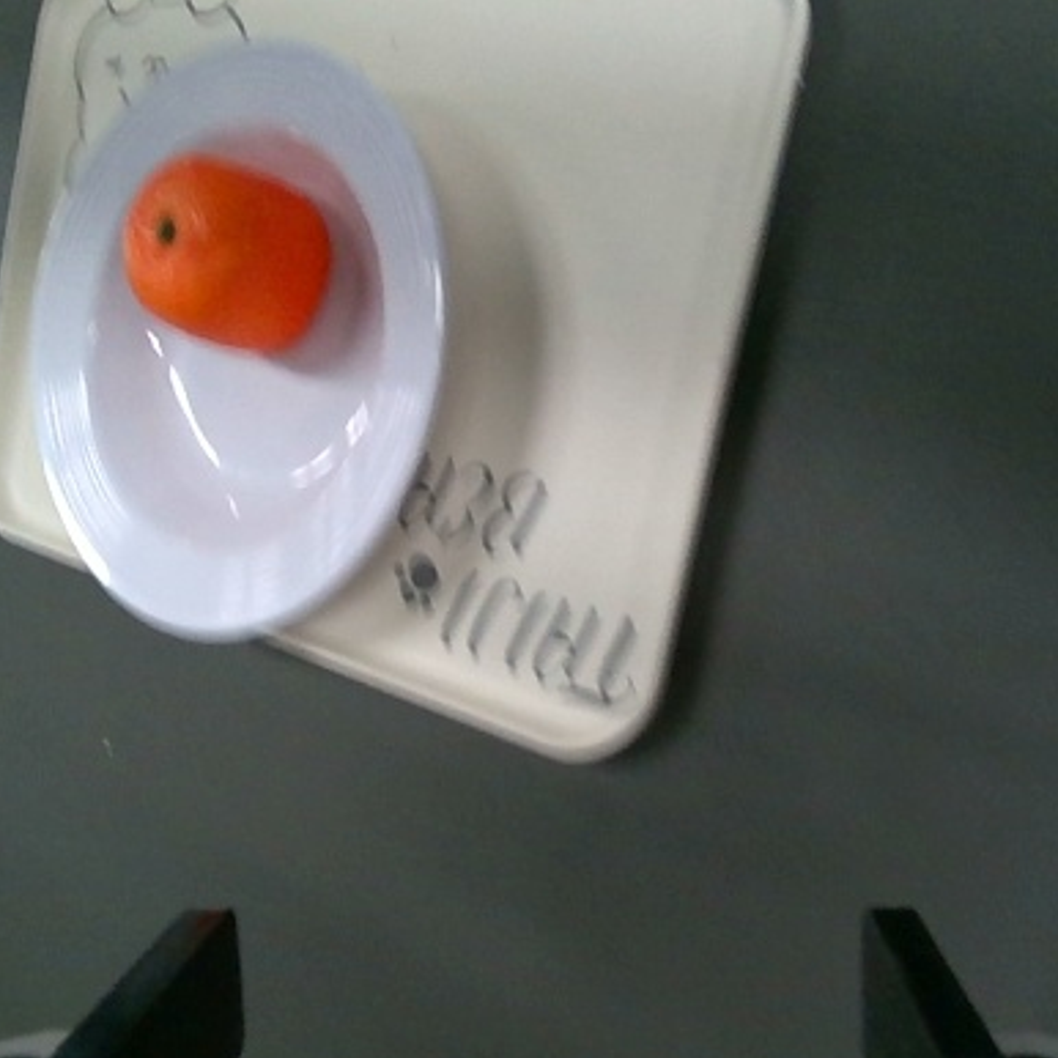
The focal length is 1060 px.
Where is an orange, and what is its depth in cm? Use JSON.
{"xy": [228, 256], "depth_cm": 37.1}
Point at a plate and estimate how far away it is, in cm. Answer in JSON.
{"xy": [239, 527], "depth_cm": 43.0}
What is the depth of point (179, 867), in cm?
45.6
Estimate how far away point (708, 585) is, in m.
0.337
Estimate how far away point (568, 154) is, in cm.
36.2
